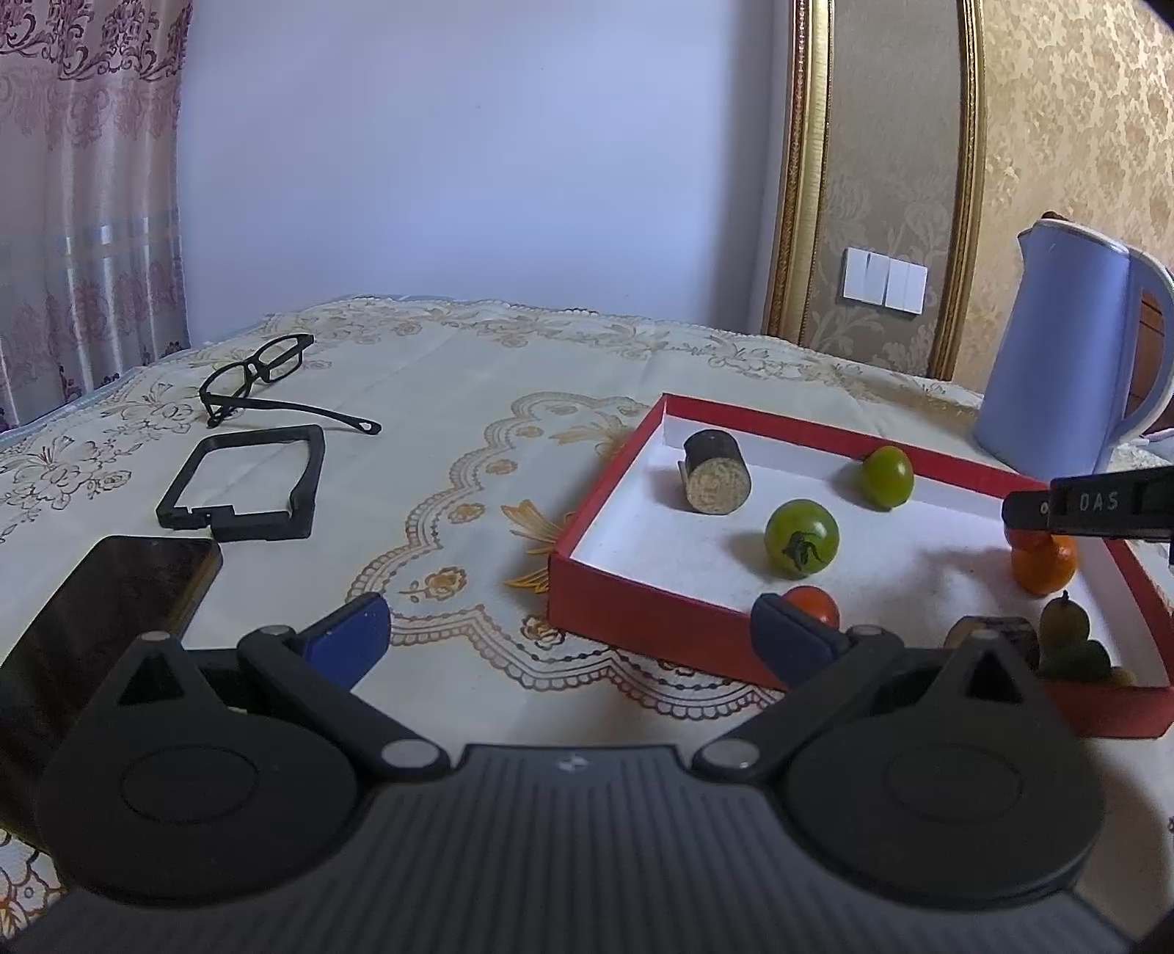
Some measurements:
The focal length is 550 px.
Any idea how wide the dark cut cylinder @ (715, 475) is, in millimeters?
about 32 mm
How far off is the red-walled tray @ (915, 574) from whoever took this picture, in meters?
about 0.232 m
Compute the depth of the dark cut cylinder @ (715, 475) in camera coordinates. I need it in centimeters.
about 26.3 cm
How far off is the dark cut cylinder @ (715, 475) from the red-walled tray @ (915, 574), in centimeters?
about 11.8 cm
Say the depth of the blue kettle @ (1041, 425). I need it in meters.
about 0.340 m
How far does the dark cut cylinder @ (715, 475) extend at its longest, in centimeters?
about 4.5 cm
